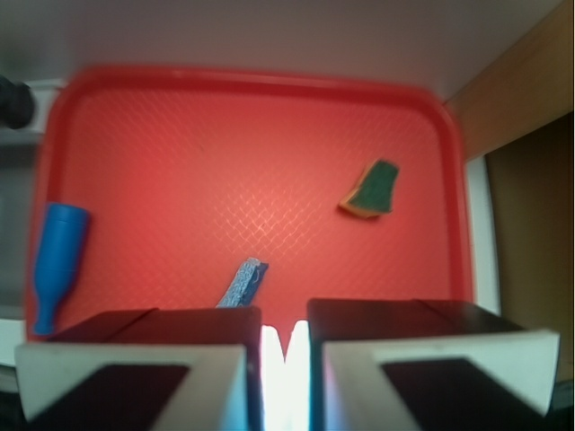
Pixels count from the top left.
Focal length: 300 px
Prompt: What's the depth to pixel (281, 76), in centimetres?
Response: 30.6 cm

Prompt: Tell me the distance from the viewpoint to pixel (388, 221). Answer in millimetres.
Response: 300 mm

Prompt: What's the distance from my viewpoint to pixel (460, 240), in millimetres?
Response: 293 mm

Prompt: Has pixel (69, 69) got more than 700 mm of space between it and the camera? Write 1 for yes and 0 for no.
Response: 0

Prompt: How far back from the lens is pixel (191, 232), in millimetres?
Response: 278 mm

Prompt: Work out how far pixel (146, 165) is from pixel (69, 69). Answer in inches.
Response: 5.8 in

